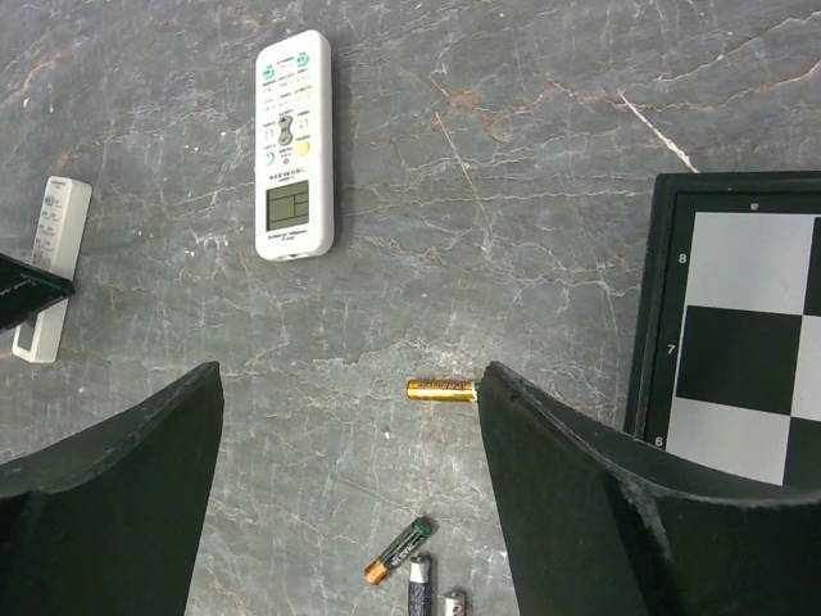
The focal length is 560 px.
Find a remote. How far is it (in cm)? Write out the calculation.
Position in the image: (293, 116)
Endpoints: (294, 36), (294, 258)
Size in pixels = 258 - 36 = 222 px
Physical size ≈ 13.2 cm
Distance = focal length · physical size / size in pixels = 560 · 13.2 / 222 = 33.3 cm
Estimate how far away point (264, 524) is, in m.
0.326
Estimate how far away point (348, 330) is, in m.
0.310
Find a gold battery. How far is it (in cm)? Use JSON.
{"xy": [436, 390], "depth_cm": 27.2}
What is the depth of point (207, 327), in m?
0.367
